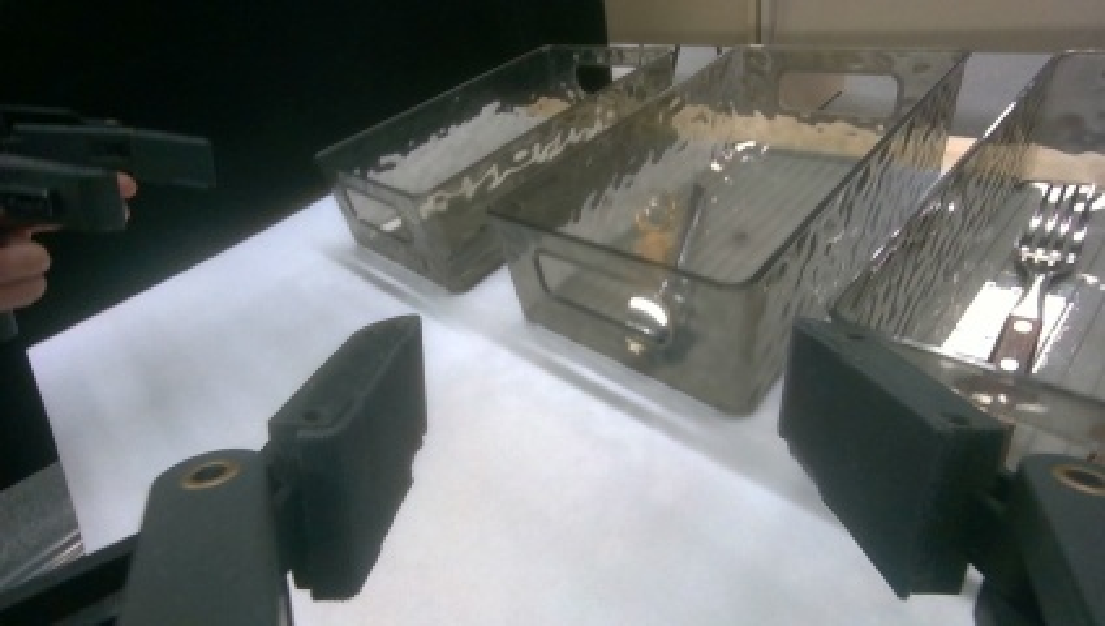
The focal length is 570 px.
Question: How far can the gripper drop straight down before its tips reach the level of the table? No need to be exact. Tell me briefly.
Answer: The drop is 0.14 metres.

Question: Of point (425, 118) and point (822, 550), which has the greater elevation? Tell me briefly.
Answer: It's point (425, 118).

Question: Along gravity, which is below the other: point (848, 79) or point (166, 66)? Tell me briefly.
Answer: It's point (848, 79).

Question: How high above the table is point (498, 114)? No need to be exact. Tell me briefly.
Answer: It's 0.04 metres up.

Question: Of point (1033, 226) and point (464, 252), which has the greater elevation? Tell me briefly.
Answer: Point (464, 252) is higher.

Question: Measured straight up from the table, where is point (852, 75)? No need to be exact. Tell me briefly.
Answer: Its height is 0.06 metres.

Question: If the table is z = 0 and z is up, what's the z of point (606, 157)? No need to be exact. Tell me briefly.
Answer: It's 0.06 metres up.

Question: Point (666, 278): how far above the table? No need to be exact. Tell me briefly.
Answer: Its height is 0.07 metres.

